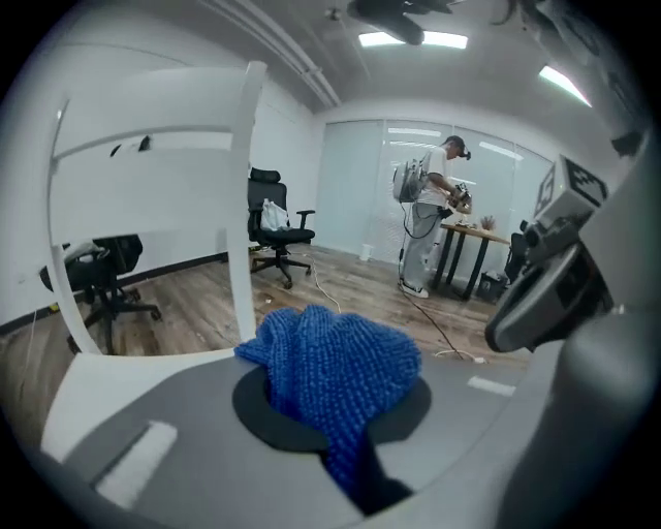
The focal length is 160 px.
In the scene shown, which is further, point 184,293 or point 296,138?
point 296,138

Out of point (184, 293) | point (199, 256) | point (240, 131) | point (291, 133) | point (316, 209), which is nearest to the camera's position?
point (240, 131)

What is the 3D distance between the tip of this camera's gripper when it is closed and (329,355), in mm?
56

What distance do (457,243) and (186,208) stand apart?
11.147 feet

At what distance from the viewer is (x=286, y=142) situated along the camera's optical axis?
2.098 m

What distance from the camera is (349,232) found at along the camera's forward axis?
2726 mm

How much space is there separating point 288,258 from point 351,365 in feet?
6.877

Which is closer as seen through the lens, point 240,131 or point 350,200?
point 240,131

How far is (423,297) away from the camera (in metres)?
1.371

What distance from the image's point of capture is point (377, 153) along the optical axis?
2.201m

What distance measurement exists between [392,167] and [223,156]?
7.818 feet

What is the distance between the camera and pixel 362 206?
2.531 m

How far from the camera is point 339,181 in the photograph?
2.628 meters

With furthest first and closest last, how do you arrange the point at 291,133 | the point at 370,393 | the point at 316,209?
the point at 316,209
the point at 291,133
the point at 370,393

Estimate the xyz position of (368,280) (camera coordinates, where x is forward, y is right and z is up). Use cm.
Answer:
(167.6, 46.4, -21.7)

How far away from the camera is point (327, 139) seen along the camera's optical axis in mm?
2518

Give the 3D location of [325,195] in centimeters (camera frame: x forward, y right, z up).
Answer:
(281.4, -0.6, 123.3)

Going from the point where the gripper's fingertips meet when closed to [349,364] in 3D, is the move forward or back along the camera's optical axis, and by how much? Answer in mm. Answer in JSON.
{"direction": "back", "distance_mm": 56}

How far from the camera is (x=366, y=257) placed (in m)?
2.444

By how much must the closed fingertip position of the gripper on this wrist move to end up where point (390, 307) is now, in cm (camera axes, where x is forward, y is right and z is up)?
(107.6, 51.9, -32.6)

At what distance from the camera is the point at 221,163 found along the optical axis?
1.422 meters

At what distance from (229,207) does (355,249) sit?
2.635 metres

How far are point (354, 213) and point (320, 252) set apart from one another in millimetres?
907

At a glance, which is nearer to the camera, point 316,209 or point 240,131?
point 240,131

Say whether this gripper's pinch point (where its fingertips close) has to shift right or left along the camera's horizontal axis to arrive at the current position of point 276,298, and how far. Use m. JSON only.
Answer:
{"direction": "left", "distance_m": 0.390}

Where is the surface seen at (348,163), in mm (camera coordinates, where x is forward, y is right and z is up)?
(2470, 395, 1714)

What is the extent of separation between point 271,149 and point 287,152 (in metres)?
0.353
